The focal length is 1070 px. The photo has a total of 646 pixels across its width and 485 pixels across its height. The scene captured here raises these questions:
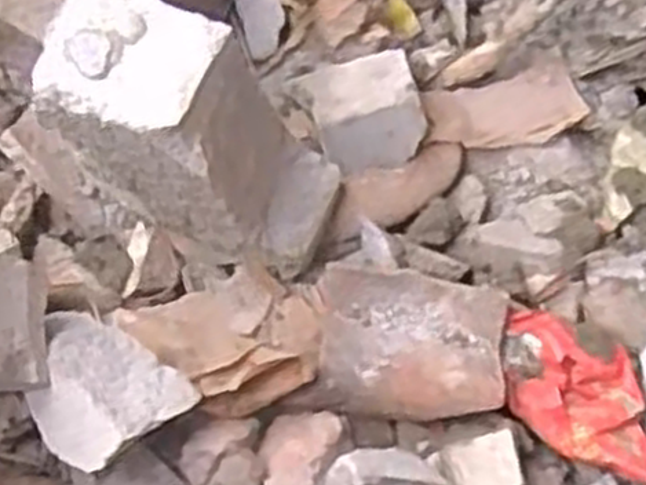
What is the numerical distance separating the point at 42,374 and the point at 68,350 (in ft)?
0.075

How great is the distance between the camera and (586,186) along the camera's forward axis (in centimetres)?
76.9

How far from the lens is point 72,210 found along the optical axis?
0.750 m

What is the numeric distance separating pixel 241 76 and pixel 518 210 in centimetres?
25.6

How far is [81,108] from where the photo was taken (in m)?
0.568

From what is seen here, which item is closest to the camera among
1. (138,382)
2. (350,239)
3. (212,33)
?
(212,33)

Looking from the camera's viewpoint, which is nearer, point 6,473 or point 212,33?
point 212,33

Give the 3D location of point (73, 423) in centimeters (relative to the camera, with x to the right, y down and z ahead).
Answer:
(-15.0, 10.9, 63.7)

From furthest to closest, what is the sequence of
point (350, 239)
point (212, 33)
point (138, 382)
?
point (350, 239) > point (138, 382) > point (212, 33)

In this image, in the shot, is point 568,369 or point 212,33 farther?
point 568,369

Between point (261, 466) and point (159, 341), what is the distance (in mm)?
102

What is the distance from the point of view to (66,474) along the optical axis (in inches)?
27.77

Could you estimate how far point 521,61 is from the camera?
31.16 inches

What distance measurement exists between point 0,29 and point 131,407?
279mm

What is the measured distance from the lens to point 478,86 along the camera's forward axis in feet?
2.599

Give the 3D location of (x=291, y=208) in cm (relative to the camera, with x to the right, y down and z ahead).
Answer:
(-2.1, -2.2, 69.2)

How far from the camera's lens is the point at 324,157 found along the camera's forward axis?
2.393 feet

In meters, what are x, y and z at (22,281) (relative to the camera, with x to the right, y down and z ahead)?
(-0.185, 0.024, 0.646)

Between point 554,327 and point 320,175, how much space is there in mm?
178

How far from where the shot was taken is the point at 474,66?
0.784 metres

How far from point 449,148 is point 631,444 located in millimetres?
222

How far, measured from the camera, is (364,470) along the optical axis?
0.655 m

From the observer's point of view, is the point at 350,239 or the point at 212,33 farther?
the point at 350,239
